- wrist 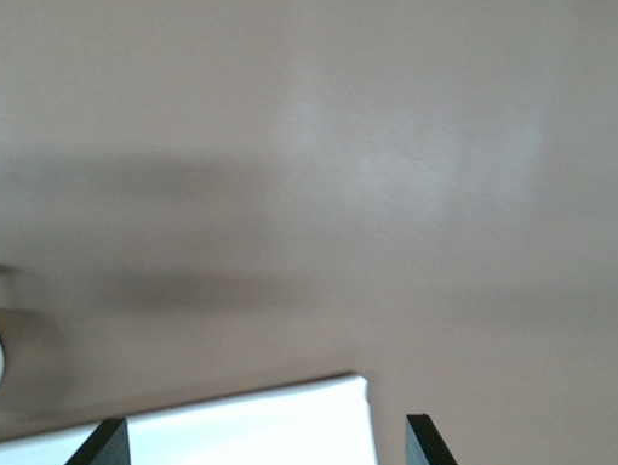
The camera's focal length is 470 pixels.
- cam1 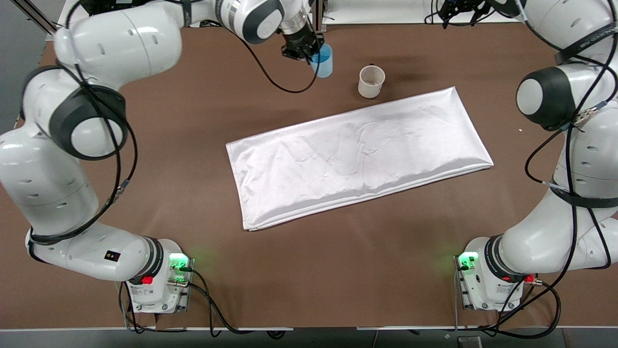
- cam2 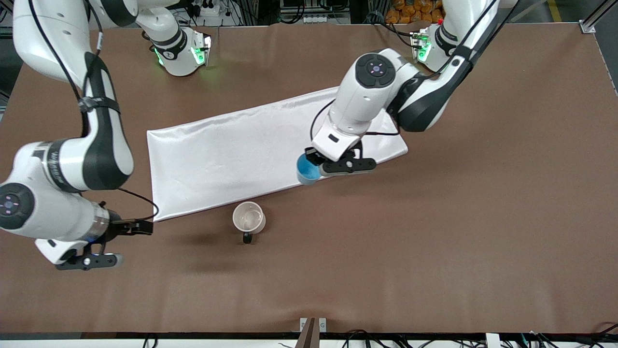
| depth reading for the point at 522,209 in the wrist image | 0.39 m |
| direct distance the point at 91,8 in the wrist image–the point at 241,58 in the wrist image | 0.12 m |
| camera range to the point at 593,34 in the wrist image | 0.38 m |
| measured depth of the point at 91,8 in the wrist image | 0.35 m |
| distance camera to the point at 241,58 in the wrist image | 0.36 m |
